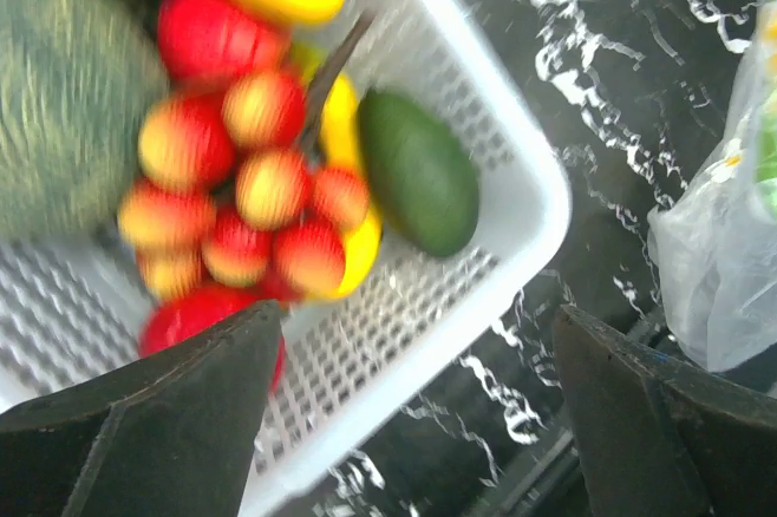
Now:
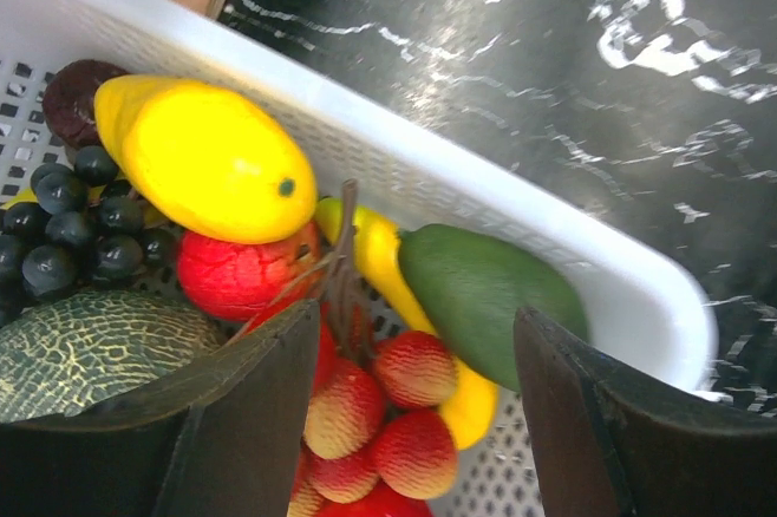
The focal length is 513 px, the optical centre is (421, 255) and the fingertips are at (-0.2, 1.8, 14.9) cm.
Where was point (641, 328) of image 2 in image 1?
[518, 216]
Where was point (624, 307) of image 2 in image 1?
[514, 198]
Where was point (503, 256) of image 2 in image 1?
[445, 141]
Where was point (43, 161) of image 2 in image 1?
out of view
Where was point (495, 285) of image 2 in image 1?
[433, 154]
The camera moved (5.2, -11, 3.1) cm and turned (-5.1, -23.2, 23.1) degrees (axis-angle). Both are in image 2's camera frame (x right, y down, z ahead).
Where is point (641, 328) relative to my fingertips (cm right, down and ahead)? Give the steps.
Same point in image 1: (518, 216)
Lens distortion: small
With the camera's turn undone = (518, 216) rotated by (5.1, 23.2, -23.1) degrees = (723, 71)
Parallax in y = 71 − 328 = -257 px
Pixels from centre = 71 − 255 = -184 px
Depth = (focal length × move down − pixels from centre × move ahead) / parallax = (513 × (-11) − (-184) × 3.1) / (-257) = (-5643 − (-570.4)) / (-257) = -5072.6 / (-257) = 19.7 cm
Right of the camera = (x − centre x) × depth / focal length = (641 − 421) × 19.7 / 513 = 8.4 cm
Down from the camera = (y − centre y) × depth / focal length = (328 − 255) × 19.7 / 513 = 2.8 cm
Offset = (right, down, depth) − fingertips = (8.4, 2.8, 19.7) − (-0.2, 1.8, 14.9) = (8.6, 1.0, 4.8) cm
Between the fingers? no
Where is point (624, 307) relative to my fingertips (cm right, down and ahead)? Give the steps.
Same point in image 1: (514, 198)
Lens distortion: small
With the camera's turn undone = (514, 198) rotated by (5.1, 23.2, -23.1) degrees = (709, 53)
Parallax in y = 53 − 307 = -254 px
Pixels from centre = 53 − 255 = -202 px
Depth = (focal length × move down − pixels from centre × move ahead) / parallax = (513 × (-11) − (-202) × 3.1) / (-254) = (-5643 − (-626.2)) / (-254) = -5016.8 / (-254) = 19.8 cm
Right of the camera = (x − centre x) × depth / focal length = (624 − 421) × 19.8 / 513 = 7.8 cm
Down from the camera = (y − centre y) × depth / focal length = (307 − 255) × 19.8 / 513 = 2.0 cm
Offset = (right, down, depth) − fingertips = (7.8, 2.0, 19.8) − (-0.2, 1.8, 14.9) = (8.0, 0.2, 4.9) cm
Between the fingers? no
